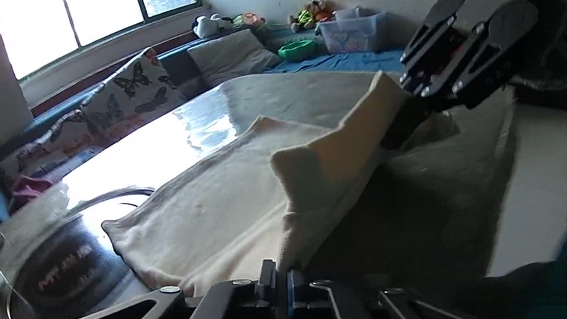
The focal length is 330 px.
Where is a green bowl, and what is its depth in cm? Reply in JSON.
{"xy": [299, 50], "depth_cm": 221.0}
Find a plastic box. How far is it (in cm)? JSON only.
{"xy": [353, 34], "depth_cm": 202.4}
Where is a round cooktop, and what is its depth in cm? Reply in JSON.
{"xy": [73, 275], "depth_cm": 31.0}
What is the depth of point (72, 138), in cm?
159.7
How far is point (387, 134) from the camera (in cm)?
21.6
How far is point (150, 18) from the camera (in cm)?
268.5
